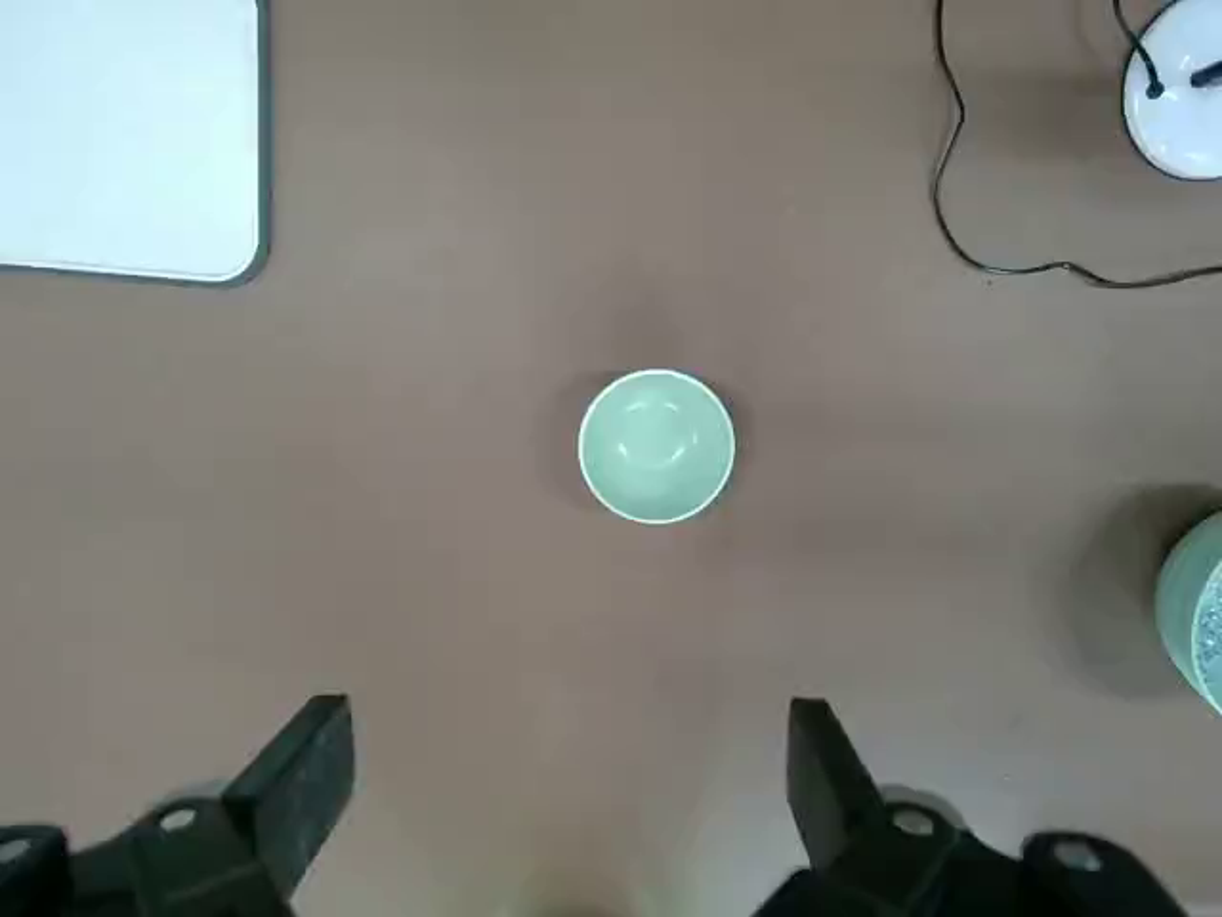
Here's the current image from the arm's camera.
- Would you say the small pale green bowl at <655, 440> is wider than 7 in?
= No
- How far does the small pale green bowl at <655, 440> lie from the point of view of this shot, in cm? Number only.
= 61.1
